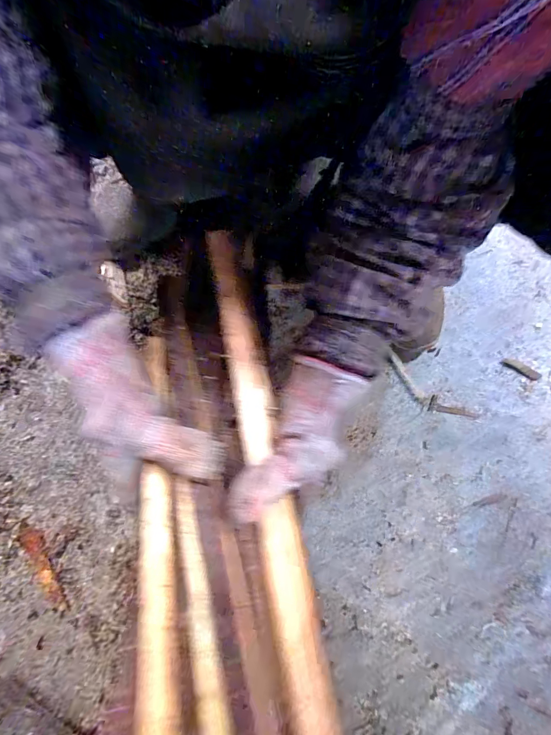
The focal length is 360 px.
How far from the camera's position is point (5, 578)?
390 mm

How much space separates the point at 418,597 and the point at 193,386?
1.141ft

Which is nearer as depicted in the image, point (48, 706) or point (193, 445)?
point (193, 445)

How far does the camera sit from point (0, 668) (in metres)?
0.375

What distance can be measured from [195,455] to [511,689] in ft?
1.450

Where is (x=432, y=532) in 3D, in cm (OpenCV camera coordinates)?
(17.8, 18.9, 41.3)

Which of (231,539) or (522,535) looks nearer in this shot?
(231,539)

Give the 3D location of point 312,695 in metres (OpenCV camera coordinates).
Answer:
(0.023, 0.200, 0.218)

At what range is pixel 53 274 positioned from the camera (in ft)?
0.756

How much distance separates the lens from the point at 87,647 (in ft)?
1.256

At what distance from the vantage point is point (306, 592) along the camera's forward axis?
0.240 m

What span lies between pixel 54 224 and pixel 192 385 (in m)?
0.139

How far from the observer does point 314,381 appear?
27.7cm

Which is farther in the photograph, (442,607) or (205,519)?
(442,607)

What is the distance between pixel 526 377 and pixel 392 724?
1.360 feet

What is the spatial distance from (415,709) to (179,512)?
37.3 cm

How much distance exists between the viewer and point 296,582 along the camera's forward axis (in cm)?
24.0

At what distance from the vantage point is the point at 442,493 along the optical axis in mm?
423

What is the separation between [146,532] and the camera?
22.7cm

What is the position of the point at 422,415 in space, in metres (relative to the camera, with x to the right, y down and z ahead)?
(0.177, 0.059, 0.441)
